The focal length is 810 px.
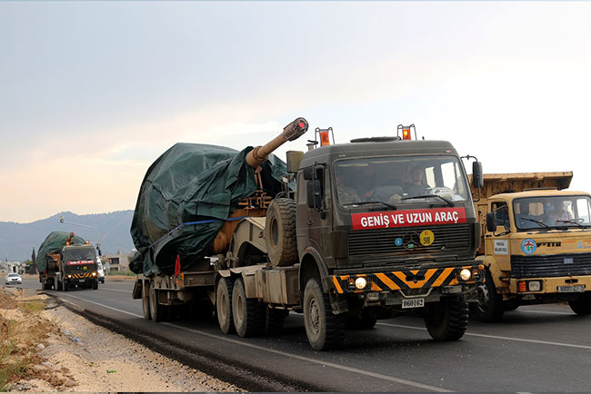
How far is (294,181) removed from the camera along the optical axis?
48.5ft

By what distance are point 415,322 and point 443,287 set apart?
212 inches

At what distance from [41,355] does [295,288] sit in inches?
199

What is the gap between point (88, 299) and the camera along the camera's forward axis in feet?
121

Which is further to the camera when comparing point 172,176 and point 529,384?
point 172,176

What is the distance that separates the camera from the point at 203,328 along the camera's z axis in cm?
1853

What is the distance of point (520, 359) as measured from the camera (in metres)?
10.6

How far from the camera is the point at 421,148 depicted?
482 inches

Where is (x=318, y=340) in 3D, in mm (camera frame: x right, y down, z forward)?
(354, 2197, 12281)

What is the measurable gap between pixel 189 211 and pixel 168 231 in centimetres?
152

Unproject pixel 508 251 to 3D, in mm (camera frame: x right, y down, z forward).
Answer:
(3990, 1029, 15070)

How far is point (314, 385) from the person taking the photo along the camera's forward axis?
9273 mm

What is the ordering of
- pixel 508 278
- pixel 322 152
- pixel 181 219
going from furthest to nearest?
pixel 181 219 → pixel 508 278 → pixel 322 152

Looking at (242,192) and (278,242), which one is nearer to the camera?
(278,242)

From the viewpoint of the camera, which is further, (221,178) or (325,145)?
(221,178)

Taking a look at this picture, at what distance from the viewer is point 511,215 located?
15.2 metres

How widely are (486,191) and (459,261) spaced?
548 cm

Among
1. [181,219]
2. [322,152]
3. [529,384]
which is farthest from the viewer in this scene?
[181,219]

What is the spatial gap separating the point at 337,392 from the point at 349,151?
4392 mm

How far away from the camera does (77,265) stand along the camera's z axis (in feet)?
159

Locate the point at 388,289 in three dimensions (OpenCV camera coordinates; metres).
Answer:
(1.33, 1.31, 11.45)

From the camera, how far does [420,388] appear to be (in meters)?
8.72

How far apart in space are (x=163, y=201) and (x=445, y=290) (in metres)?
9.65
